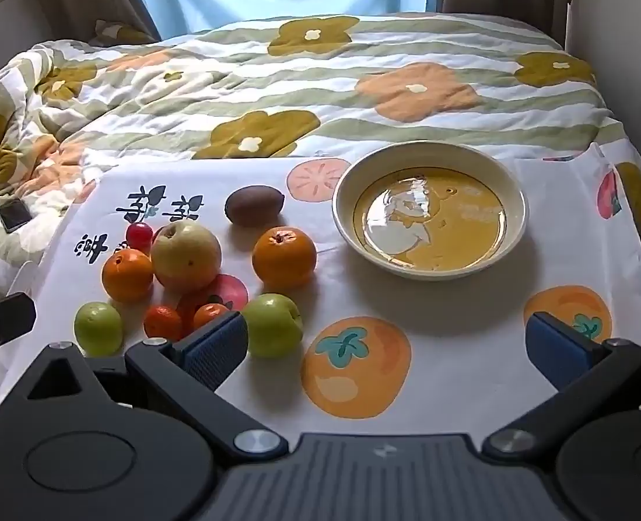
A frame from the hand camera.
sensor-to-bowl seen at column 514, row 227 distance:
40.2cm
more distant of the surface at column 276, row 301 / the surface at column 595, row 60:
The surface at column 595, row 60
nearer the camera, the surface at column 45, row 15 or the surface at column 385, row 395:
The surface at column 385, row 395
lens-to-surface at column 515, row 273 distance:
39.7cm
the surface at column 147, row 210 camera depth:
53.1cm
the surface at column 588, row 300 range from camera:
36.1cm
